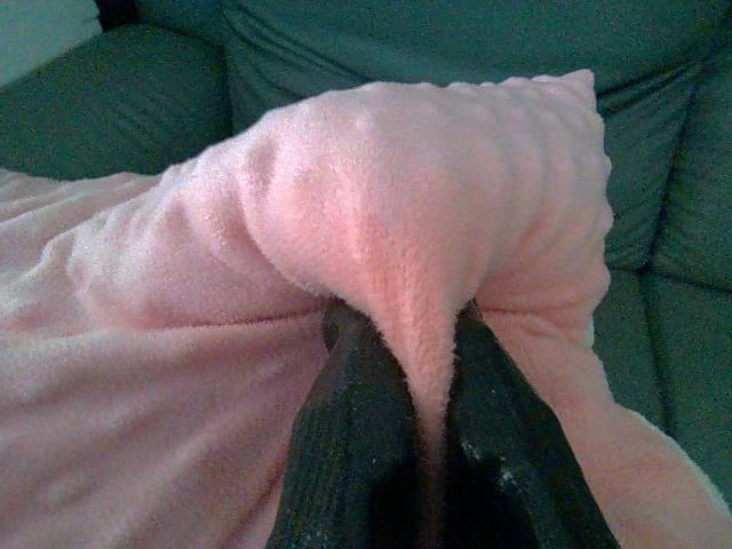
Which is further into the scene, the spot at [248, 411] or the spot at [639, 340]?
The spot at [639, 340]
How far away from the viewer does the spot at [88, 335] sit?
Around 10.2 centimeters
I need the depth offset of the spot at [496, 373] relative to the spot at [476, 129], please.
Around -2.9 centimeters
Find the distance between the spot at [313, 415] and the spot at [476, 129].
Around 6.5 centimeters
